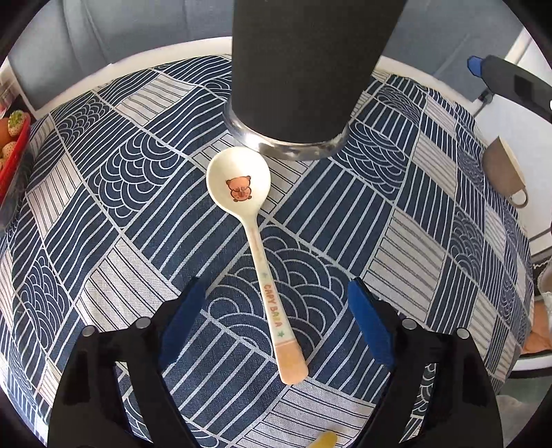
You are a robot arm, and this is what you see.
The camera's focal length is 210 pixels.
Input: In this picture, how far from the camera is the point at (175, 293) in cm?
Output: approx. 11 cm
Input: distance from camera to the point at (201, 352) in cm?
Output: approx. 10 cm
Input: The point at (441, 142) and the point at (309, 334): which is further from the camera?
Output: the point at (441, 142)
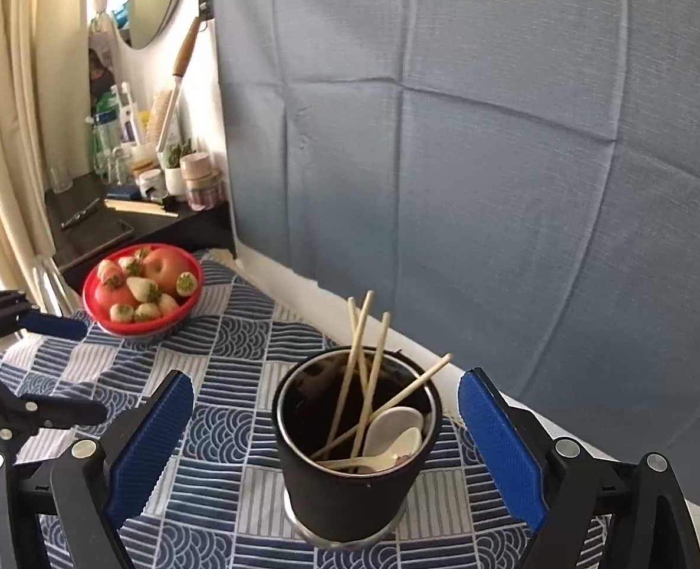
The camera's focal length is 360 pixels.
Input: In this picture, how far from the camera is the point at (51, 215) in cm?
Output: approx. 66 cm
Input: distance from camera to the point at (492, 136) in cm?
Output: approx. 28 cm
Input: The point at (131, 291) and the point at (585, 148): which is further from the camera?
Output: the point at (131, 291)
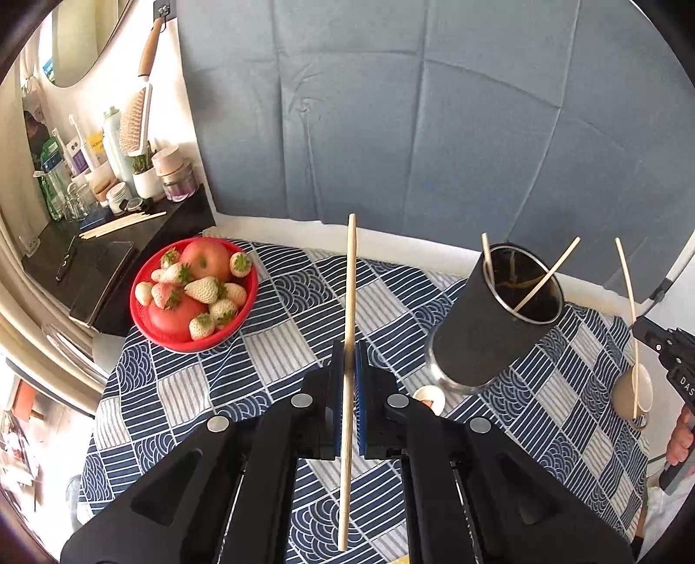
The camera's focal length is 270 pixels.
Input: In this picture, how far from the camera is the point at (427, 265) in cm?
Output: approx. 47 cm
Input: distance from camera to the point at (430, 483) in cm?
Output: approx. 5 cm
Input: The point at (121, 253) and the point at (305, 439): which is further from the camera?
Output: the point at (121, 253)
